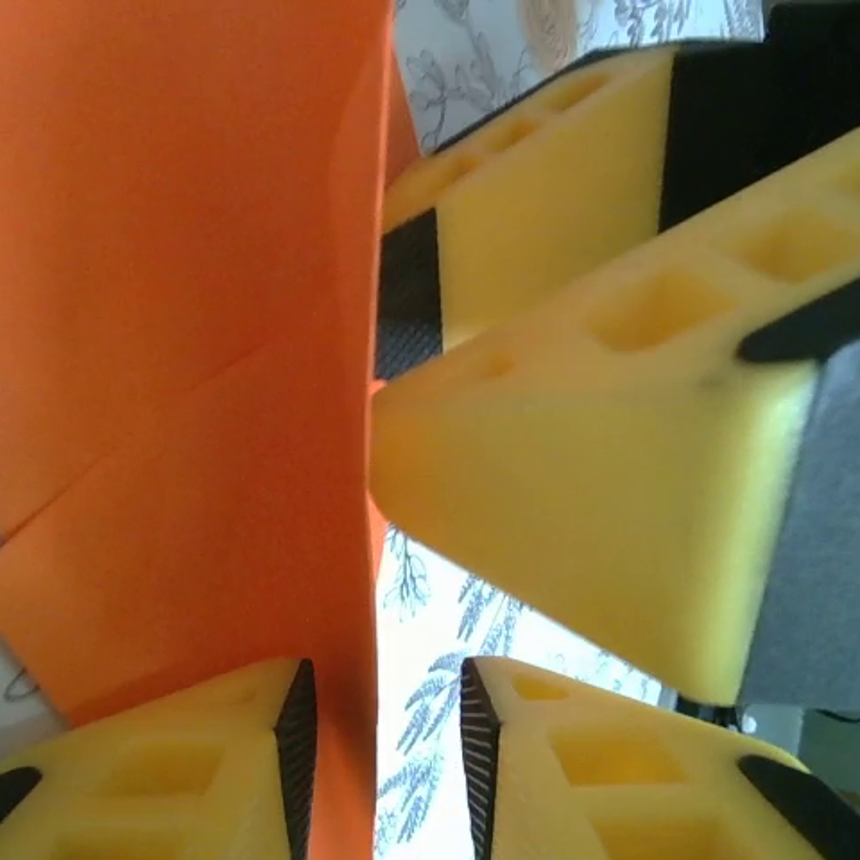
Is the orange sheet near <92, 210> sitting left or right of the fingertips?
A. right
B. left
-> B
For alignment with the orange sheet near <92, 210>, how much vertical motion in the tool frame does the gripper need?
A. 6.0 cm down
B. 6.0 cm up
-> B
Tell me the distance between the camera and the orange sheet near <92, 210>.
A. 5.1 cm
B. 11.1 cm
C. 7.6 cm
-> C
